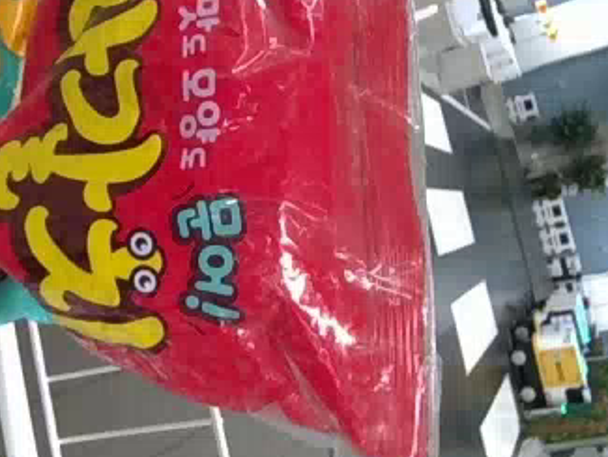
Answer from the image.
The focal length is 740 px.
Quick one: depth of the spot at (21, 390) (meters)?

0.309 m

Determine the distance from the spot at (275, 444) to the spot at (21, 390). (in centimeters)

66.2 cm

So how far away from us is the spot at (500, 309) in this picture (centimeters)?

786.8 cm

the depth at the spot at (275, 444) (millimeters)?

935 mm

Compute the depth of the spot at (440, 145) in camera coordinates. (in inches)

285.1 in

